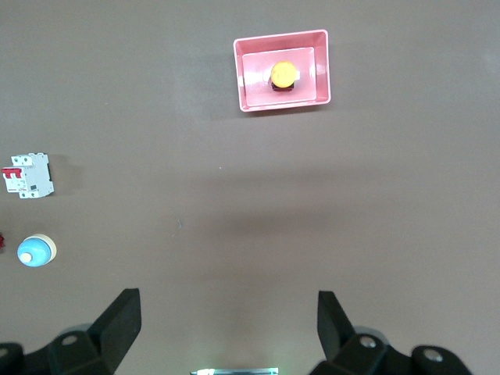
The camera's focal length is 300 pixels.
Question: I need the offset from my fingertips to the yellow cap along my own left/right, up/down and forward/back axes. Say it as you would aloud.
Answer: six centimetres right; twenty centimetres up; thirty-two centimetres forward

